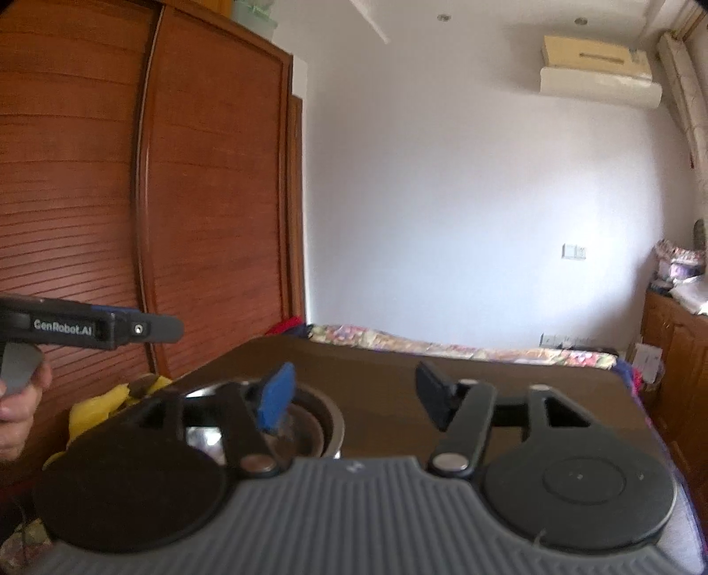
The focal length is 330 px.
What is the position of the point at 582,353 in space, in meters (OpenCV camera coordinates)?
(0.987, 0.282, 1.172)

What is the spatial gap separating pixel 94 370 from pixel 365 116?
224.6cm

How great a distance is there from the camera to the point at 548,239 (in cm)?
179.5

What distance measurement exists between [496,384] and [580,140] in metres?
1.998

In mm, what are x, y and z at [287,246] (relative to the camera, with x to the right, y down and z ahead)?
(-319, -196, 1442)

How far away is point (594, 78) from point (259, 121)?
1901 mm

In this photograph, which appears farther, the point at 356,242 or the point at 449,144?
the point at 356,242

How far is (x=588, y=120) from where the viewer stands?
149.9cm

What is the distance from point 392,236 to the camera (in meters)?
2.247

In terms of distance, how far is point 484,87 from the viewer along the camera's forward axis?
1757mm

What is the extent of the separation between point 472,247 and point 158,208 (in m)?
1.799

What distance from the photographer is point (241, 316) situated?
1232 millimetres

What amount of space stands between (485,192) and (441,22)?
1.276 metres

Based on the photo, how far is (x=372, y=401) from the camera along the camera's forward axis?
0.392 meters

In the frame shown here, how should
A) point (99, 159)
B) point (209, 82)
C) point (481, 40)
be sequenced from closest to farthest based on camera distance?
point (99, 159) < point (209, 82) < point (481, 40)

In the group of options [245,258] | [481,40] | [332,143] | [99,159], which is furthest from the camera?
[332,143]

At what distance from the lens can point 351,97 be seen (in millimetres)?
2166

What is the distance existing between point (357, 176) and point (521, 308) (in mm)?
1463

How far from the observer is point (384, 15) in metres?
1.616

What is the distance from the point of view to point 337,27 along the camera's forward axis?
68.63 inches

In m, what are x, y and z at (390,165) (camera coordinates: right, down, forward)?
(0.224, -0.862, 2.153)

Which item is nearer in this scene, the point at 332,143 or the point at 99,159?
the point at 99,159

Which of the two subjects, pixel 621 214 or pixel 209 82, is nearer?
pixel 209 82
